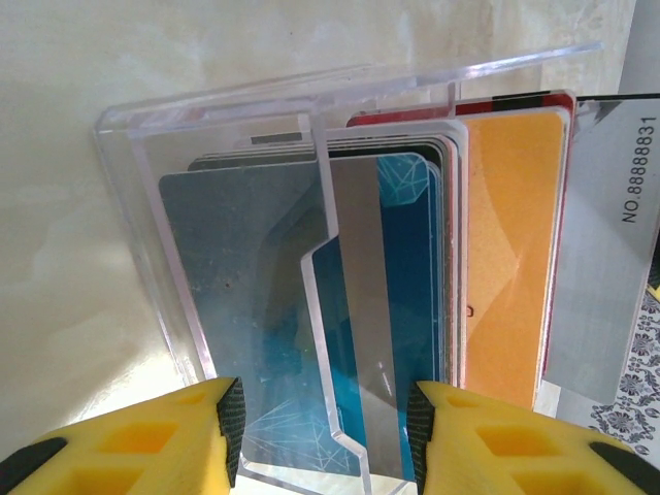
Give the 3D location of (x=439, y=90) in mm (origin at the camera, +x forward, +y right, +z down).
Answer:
(172, 50, -68)

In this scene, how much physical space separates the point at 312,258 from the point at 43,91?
5.8 centimetres

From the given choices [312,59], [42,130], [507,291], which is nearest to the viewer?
[42,130]

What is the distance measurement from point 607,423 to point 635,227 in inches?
23.76

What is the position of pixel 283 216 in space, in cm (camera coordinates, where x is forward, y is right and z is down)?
(7.6, -0.7, -0.6)

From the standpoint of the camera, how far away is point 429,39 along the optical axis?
0.160 meters

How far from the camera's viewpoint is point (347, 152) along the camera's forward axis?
0.071m

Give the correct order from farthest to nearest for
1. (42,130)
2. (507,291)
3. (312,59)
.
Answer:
(312,59)
(507,291)
(42,130)

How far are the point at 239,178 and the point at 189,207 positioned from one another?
14mm

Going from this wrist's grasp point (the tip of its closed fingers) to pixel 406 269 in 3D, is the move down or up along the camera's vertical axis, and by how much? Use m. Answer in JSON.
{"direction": "up", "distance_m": 0.031}

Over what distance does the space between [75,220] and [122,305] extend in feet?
0.071

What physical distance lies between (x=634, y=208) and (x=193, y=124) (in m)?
0.113

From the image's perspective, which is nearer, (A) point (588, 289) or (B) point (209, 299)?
(B) point (209, 299)

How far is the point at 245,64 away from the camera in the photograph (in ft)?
0.337

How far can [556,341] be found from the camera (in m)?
0.121

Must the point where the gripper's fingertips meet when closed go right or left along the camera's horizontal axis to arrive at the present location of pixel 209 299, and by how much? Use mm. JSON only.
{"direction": "left", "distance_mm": 26}

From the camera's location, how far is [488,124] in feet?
0.270

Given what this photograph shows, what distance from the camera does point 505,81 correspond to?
222 millimetres

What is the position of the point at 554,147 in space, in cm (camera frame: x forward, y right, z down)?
(8.1, 4.7, -2.1)

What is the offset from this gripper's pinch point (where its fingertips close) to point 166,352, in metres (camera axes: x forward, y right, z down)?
(0.008, -0.040, -0.009)

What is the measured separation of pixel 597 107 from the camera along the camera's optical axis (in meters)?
0.099

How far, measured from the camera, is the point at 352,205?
0.238 ft

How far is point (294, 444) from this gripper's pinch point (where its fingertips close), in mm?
13

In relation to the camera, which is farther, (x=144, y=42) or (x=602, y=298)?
(x=602, y=298)

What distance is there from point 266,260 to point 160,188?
27 millimetres

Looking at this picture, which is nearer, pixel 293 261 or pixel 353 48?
pixel 293 261

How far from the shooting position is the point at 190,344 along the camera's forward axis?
0.106 m
